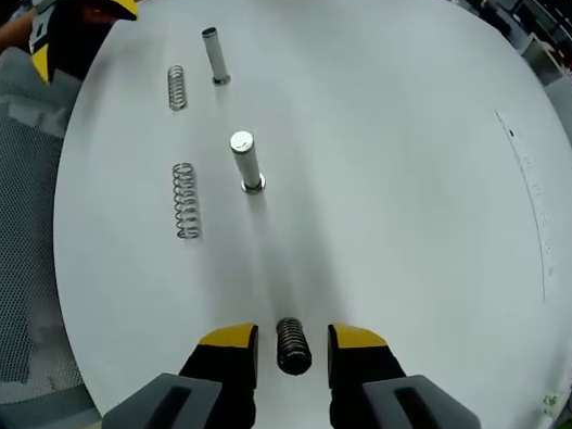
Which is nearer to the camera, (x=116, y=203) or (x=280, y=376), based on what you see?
(x=280, y=376)

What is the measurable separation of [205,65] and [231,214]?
160mm

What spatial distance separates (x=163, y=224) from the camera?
0.149 metres

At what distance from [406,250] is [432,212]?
42 millimetres

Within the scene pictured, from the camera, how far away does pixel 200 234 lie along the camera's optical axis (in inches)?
5.83

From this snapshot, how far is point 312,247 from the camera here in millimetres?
149

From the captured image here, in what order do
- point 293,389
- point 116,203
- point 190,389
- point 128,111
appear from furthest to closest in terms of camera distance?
1. point 128,111
2. point 116,203
3. point 293,389
4. point 190,389

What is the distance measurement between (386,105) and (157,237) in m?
0.221

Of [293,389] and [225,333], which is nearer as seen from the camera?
[225,333]

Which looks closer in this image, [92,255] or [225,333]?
[225,333]

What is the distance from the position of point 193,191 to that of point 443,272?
0.201m

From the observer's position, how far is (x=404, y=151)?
171 millimetres

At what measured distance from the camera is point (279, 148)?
0.542 feet

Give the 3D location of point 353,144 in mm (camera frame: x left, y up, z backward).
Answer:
(-52, 55, -169)

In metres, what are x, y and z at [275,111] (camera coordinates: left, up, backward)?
(0.009, 0.084, -0.173)

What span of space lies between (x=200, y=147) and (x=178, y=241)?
73mm

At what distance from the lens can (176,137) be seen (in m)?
0.165

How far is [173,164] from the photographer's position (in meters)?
0.160

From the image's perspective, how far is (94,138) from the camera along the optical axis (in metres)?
0.166

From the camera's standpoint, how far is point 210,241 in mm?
147

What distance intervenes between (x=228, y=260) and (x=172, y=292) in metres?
0.048

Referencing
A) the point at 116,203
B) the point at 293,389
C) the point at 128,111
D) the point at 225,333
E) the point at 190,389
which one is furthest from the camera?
the point at 128,111

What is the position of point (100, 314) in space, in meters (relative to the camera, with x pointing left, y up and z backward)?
(0.152, -0.079, -0.129)
